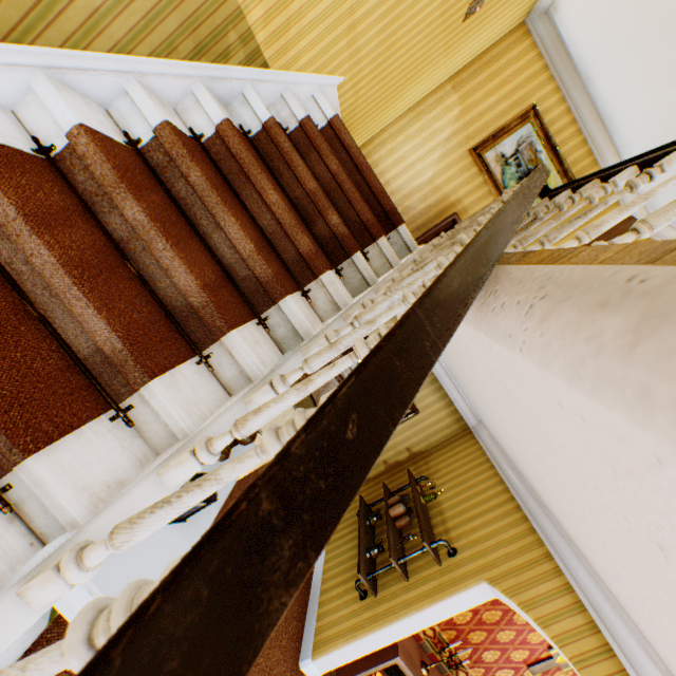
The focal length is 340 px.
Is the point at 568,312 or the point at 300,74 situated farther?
the point at 300,74

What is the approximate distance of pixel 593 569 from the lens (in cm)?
276

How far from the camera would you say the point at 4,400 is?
1033mm

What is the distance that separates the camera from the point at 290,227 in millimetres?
2104

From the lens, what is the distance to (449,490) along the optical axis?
4.70 metres

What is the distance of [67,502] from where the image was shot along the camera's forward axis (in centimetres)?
104

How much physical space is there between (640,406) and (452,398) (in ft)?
17.6

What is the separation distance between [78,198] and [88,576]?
149 centimetres

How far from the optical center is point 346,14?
2.27m

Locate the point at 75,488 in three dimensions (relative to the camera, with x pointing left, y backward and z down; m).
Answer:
(0.84, -1.08, 0.48)

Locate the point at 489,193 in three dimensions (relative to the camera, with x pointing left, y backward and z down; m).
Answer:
(-2.21, -4.92, -2.10)

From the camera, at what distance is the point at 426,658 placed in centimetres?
441

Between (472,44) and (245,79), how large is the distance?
3495 millimetres

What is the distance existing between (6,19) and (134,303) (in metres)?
1.06

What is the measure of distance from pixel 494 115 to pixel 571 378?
215 inches

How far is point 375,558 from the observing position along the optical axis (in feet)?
14.6

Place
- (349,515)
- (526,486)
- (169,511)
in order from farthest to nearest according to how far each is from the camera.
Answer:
(349,515)
(526,486)
(169,511)

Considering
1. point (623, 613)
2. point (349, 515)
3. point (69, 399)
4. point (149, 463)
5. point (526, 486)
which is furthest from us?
point (349, 515)

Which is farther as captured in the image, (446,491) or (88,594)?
(446,491)

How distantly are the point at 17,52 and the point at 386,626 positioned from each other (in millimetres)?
5051

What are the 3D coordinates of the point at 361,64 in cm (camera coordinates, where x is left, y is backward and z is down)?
(-21, -295, -239)

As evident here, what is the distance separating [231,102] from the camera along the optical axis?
7.64ft

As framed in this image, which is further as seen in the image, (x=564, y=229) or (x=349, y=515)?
(x=349, y=515)
